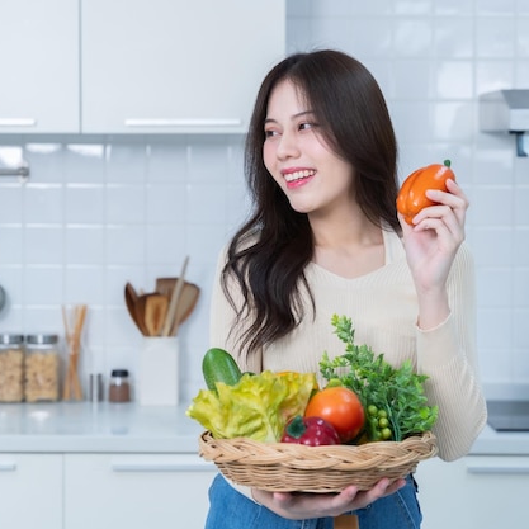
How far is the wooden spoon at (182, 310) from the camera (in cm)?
317.6
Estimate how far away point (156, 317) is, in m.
3.119
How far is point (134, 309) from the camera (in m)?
3.146
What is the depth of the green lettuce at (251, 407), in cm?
146.9
